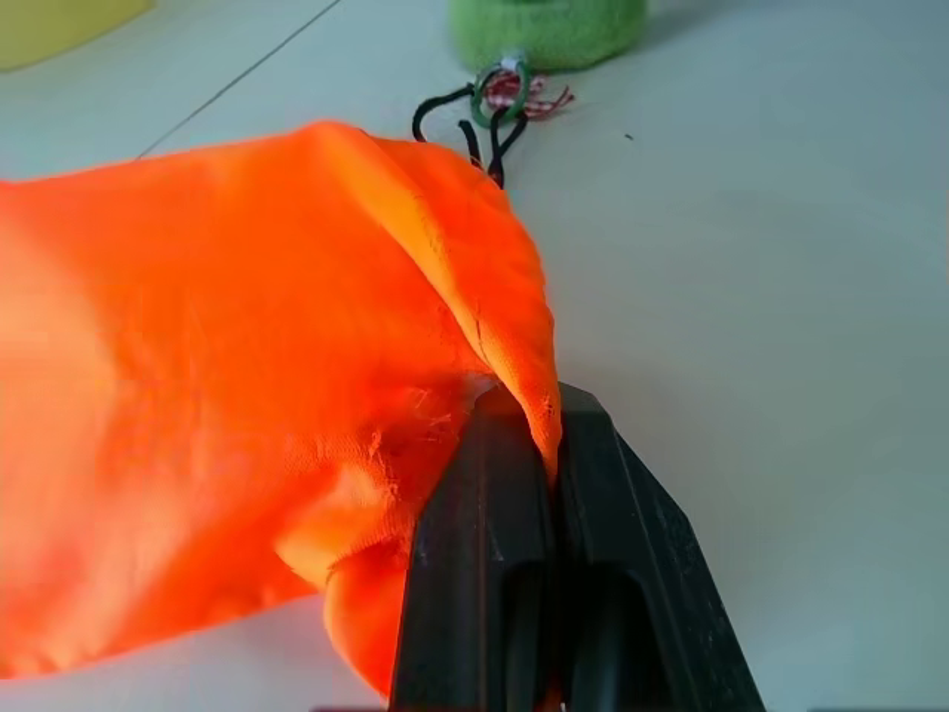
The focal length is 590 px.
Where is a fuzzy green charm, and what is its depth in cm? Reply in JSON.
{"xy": [558, 33], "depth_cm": 19.5}
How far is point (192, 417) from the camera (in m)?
0.098
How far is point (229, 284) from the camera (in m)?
0.103
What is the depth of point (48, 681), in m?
0.118
